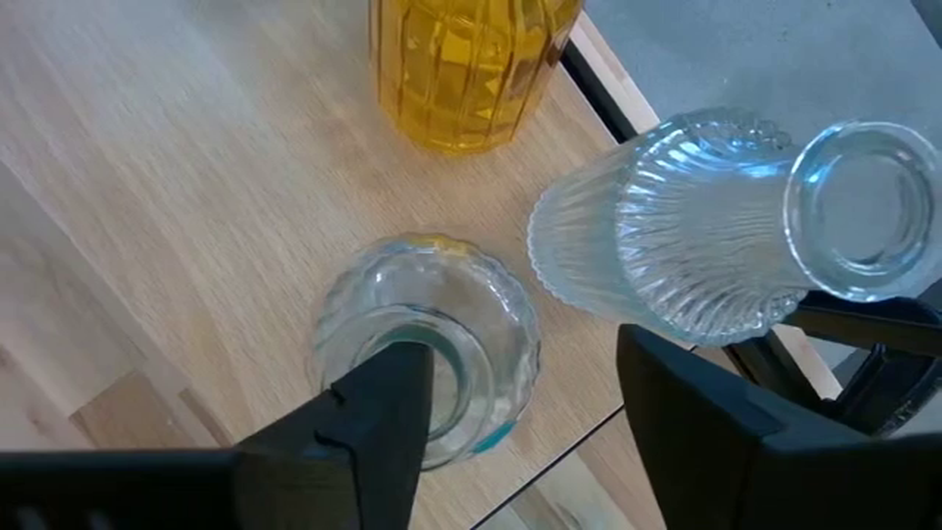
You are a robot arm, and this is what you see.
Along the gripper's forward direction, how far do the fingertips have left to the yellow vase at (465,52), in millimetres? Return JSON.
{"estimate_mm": 33}
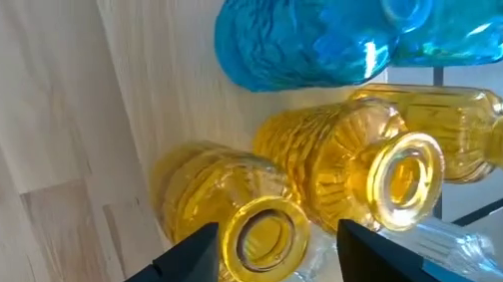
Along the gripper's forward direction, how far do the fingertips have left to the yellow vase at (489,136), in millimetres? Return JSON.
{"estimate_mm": 63}
